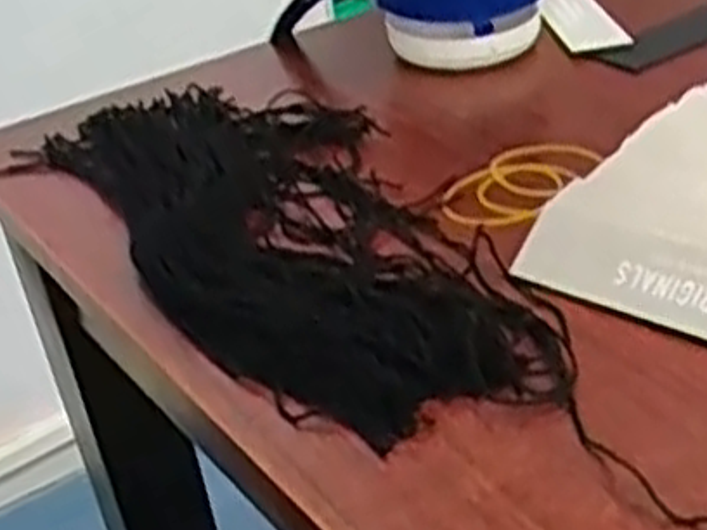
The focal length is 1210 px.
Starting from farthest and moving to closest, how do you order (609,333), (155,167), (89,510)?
(89,510), (155,167), (609,333)

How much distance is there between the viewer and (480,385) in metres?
0.381

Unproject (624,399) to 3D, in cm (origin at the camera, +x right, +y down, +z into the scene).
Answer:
(8.5, 4.2, 37.2)

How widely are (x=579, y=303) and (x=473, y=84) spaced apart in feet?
0.781

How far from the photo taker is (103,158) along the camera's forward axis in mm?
544

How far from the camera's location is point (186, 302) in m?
0.438

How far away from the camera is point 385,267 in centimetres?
44.9

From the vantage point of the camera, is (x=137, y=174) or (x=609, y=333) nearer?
(x=609, y=333)

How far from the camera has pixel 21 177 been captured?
0.565 metres

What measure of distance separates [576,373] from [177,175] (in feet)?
0.684

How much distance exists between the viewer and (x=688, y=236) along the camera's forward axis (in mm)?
423

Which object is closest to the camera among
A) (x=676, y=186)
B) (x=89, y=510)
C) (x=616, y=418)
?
(x=616, y=418)

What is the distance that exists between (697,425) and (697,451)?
0.014 m

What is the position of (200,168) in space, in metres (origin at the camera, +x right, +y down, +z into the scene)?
(-0.065, -0.041, 0.522)

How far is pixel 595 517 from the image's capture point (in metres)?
0.328

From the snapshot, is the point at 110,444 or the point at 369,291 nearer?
the point at 369,291

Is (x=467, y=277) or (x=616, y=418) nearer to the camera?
(x=616, y=418)

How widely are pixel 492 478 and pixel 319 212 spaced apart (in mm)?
190

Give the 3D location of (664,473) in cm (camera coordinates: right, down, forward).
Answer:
(8.9, 6.0, 33.9)

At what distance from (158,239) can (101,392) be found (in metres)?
0.146

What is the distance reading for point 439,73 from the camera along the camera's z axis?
0.633 metres

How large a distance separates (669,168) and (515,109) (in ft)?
0.522

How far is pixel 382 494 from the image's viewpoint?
34.8cm
